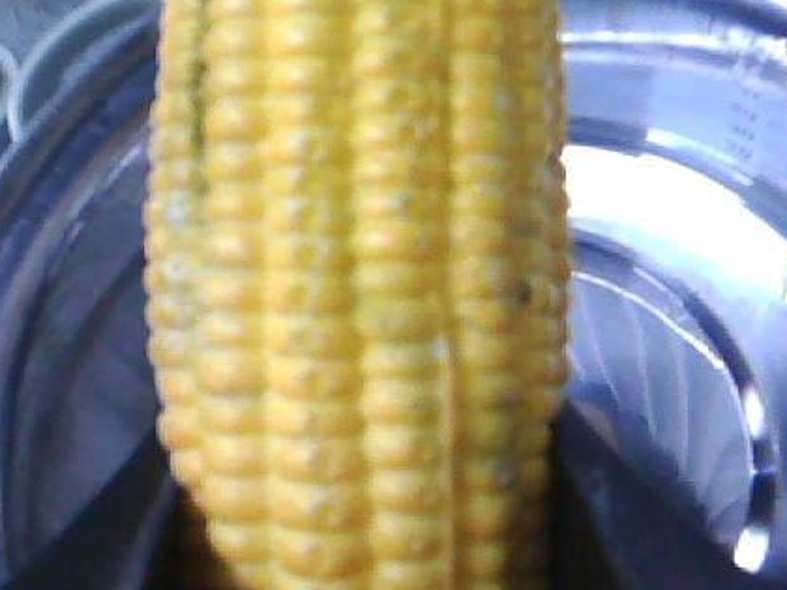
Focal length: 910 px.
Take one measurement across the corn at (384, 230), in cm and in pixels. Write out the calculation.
Physical size ≈ 4.4 cm
Edges: (148, 230), (564, 230)
Apparent size = 564 − 148 = 416 px
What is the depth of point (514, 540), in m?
0.089
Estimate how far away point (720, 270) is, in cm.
22.7
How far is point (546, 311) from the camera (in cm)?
9.3
